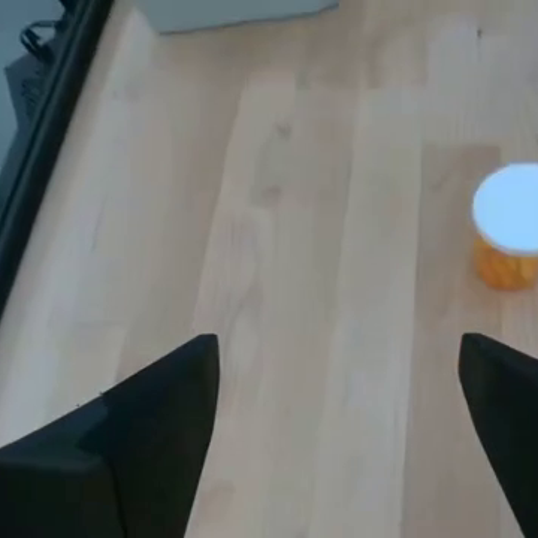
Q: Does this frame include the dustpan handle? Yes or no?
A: No
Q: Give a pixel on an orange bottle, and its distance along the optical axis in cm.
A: <520, 226>, 21.5 cm
